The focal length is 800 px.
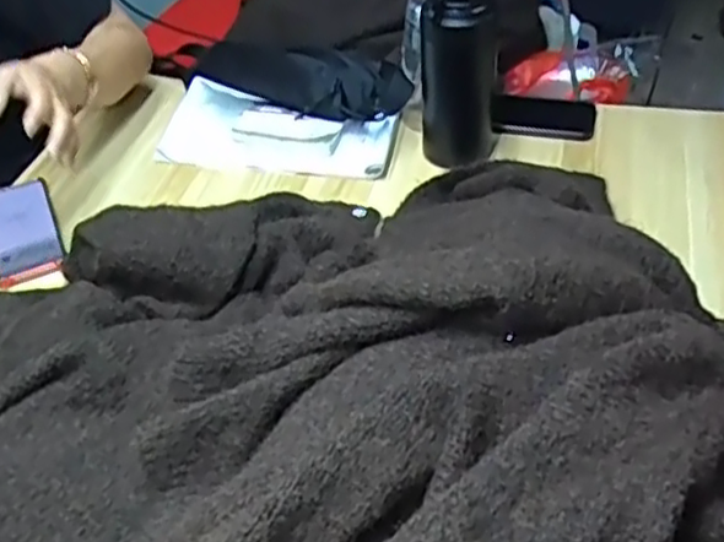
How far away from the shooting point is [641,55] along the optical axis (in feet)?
3.708

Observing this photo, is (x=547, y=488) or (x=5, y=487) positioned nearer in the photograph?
(x=547, y=488)

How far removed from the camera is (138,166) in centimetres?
93.4

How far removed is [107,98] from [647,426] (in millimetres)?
799

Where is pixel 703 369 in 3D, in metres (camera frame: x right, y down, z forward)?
(0.230, 0.067, 0.542)

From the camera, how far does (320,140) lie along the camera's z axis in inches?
37.92

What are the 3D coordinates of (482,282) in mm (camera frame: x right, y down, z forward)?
(83, 8, 554)

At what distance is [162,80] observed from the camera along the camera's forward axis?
44.05 inches

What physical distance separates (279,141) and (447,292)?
0.468 meters

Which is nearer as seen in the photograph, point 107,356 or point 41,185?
point 107,356

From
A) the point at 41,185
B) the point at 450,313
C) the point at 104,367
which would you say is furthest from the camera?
the point at 41,185

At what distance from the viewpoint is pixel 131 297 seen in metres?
0.747

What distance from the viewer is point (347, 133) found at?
0.989 m

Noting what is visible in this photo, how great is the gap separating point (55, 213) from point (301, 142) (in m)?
0.301

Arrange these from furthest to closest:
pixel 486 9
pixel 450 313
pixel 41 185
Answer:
pixel 41 185 → pixel 486 9 → pixel 450 313

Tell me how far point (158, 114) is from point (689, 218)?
66.3cm

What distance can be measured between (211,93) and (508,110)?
375 millimetres

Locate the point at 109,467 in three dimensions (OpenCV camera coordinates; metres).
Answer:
(-0.193, 0.151, 0.608)

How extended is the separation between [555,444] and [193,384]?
28.8 centimetres

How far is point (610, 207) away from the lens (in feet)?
2.903

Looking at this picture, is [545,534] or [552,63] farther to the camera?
[552,63]

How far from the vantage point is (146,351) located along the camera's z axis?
0.662 m

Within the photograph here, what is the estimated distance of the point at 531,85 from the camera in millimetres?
1103
